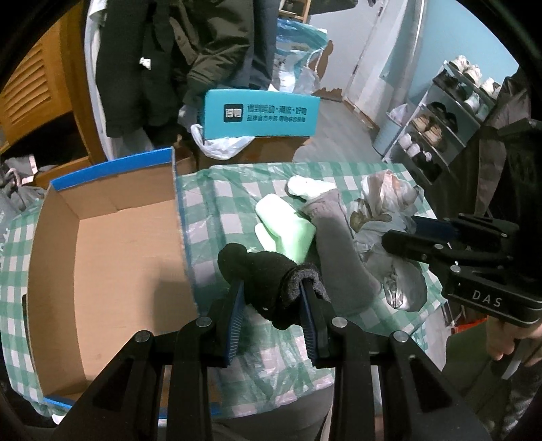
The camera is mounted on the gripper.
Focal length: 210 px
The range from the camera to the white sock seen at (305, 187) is 37 centimeters.
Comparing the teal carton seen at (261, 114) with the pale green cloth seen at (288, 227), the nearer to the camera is the pale green cloth.
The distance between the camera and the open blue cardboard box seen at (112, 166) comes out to 22 centimeters.
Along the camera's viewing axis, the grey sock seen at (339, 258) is 31 centimeters out.
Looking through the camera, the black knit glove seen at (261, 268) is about 12 centimeters away.
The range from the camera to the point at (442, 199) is 73 centimeters.
